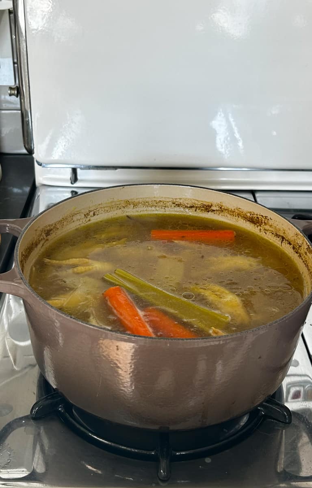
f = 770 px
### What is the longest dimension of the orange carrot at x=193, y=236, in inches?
3.6 inches.

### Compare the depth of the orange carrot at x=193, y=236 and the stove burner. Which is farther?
The orange carrot.

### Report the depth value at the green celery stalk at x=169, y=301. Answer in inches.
28.7 inches.

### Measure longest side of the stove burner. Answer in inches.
9.1 inches.

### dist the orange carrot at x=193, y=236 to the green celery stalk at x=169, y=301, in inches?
5.7 inches.

